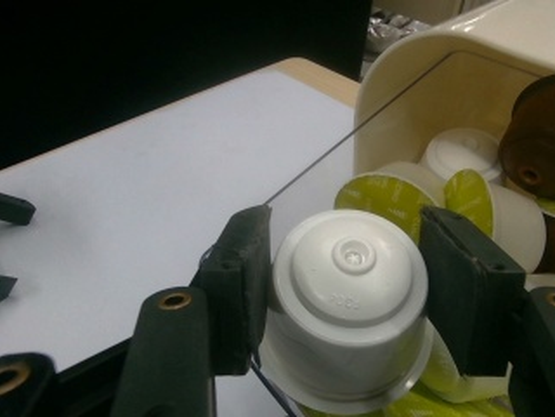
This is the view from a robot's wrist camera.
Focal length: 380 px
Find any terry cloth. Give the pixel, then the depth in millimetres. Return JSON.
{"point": null, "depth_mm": null}
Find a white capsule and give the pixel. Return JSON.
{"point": [351, 278]}
